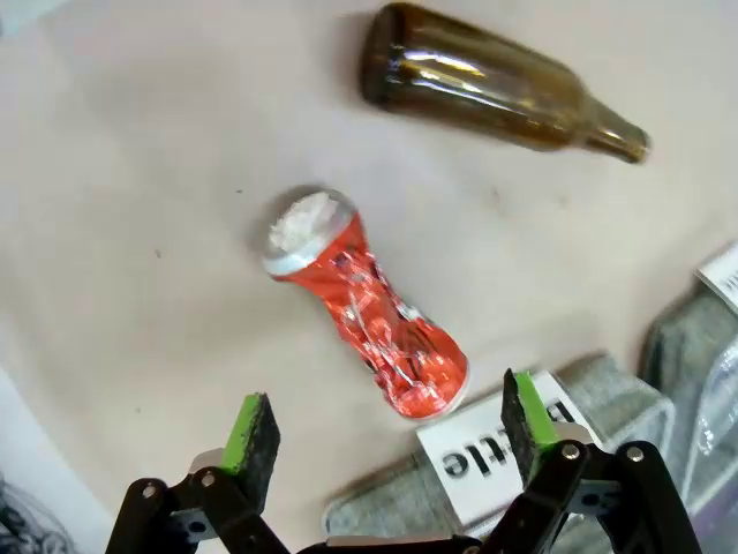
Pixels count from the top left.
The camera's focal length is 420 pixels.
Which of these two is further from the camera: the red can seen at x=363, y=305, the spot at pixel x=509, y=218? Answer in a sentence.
Of the red can seen at x=363, y=305 and the spot at pixel x=509, y=218, the one with the larger depth is the spot at pixel x=509, y=218.

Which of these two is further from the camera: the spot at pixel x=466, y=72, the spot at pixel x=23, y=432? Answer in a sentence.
Of the spot at pixel x=466, y=72 and the spot at pixel x=23, y=432, the one with the larger depth is the spot at pixel x=23, y=432.

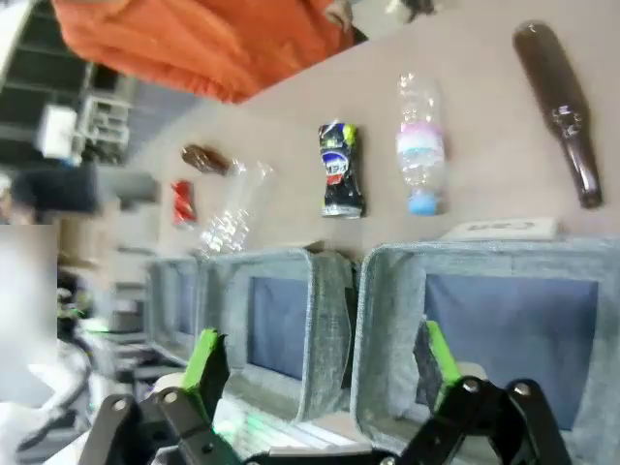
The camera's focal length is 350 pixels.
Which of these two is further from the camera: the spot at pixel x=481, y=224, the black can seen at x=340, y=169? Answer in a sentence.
Of the spot at pixel x=481, y=224 and the black can seen at x=340, y=169, the one with the larger depth is the black can seen at x=340, y=169.

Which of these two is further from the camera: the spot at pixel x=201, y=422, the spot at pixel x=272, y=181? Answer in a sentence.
Of the spot at pixel x=201, y=422 and the spot at pixel x=272, y=181, the one with the larger depth is the spot at pixel x=272, y=181.

